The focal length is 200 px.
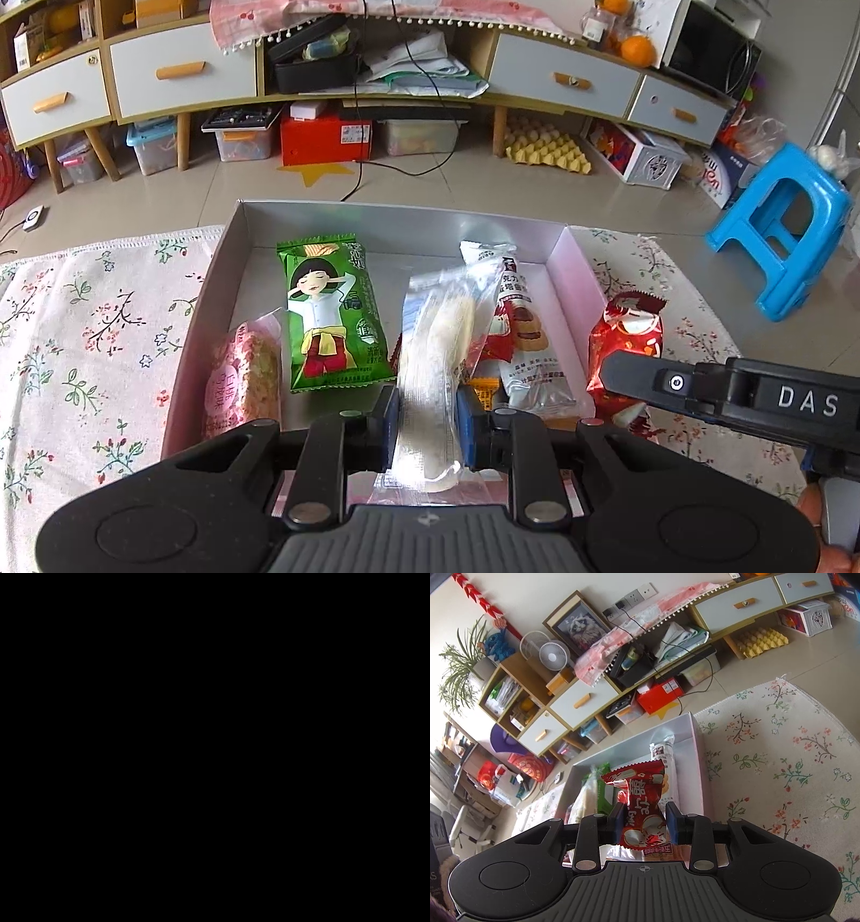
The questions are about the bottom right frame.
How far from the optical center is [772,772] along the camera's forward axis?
0.607ft

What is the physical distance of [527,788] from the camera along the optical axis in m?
1.53

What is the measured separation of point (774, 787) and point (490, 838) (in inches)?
98.96

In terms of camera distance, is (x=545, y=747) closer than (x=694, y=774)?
No

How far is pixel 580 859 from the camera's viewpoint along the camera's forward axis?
0.06 m

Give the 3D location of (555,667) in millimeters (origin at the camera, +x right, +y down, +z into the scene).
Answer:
(-502, -504, 952)

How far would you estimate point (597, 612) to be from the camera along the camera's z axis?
2.872 feet

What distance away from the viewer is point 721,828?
0.287ft

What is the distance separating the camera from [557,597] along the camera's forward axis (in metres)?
0.79

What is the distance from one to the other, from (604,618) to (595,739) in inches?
28.85

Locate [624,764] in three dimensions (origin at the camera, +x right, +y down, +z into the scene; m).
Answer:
(-0.037, 0.012, 0.346)

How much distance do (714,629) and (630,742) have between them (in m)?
0.77

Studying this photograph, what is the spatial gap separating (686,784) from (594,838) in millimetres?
188

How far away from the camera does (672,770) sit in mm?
247

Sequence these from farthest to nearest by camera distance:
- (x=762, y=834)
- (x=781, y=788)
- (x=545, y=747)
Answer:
(x=545, y=747)
(x=781, y=788)
(x=762, y=834)

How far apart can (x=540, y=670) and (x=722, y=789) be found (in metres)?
1.14

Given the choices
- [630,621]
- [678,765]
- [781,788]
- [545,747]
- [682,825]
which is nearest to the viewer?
[682,825]

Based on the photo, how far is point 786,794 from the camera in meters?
0.16

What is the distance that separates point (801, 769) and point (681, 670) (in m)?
0.84

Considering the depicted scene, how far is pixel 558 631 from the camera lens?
2.983 ft

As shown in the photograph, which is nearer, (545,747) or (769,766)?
(769,766)

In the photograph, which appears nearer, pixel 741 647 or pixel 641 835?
pixel 641 835

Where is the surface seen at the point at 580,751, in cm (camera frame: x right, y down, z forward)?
(-44.0, -4.8, 131.7)
